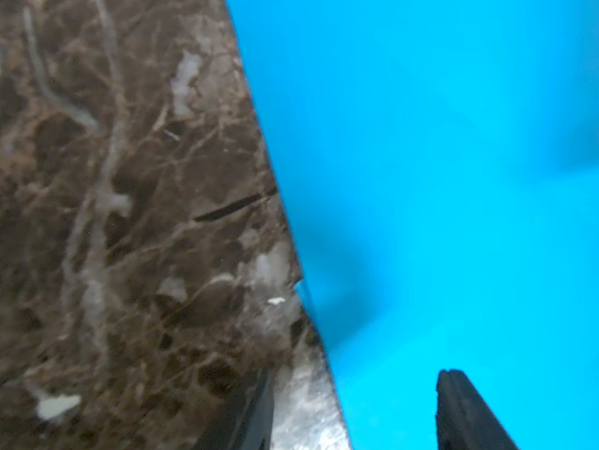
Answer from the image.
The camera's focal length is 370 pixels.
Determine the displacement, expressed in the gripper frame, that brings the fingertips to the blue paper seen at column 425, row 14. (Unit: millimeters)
25 mm right, 76 mm up and 77 mm forward, relative to the hand.
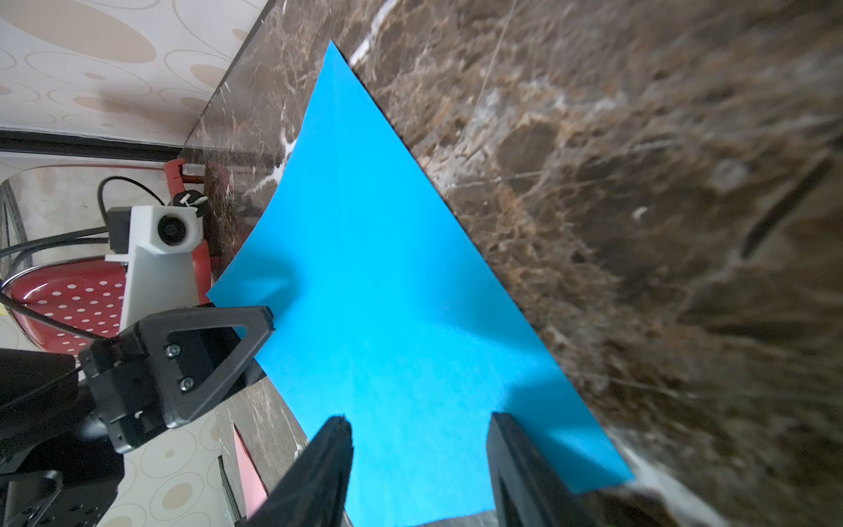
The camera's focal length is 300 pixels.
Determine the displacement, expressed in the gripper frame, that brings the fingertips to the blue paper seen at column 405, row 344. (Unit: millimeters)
7 mm left, 2 mm up and 36 mm forward, relative to the hand.
